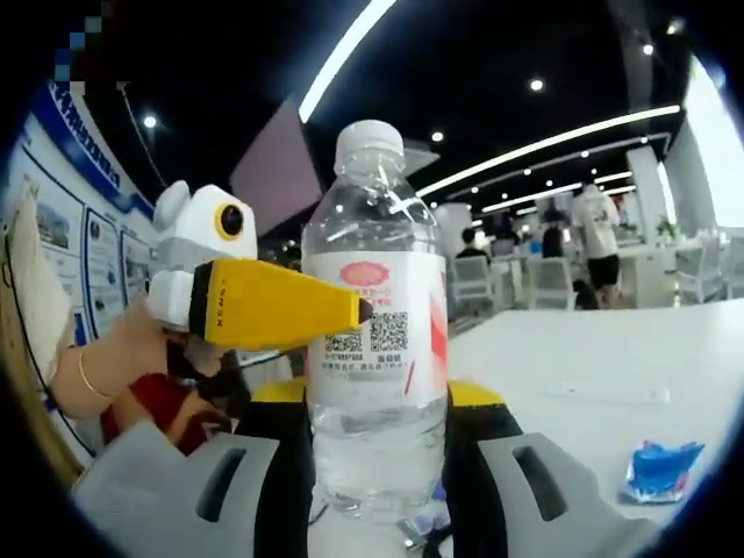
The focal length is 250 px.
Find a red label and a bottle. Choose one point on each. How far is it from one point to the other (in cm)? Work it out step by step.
Red label: at (363, 273), depth ≈ 7.4 cm
Bottle: at (370, 237), depth ≈ 7.6 cm
Offset in the image plane ≈ 1.1 cm
Depth offset = 7.6 - 7.4 = 0.2 cm
Total distance = √(offset in the image plane² + depth offset²) = √(1.1² + 0.2²) = 1.1 cm
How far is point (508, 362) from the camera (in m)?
0.57
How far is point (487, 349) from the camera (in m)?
0.70
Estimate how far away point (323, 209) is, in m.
0.09
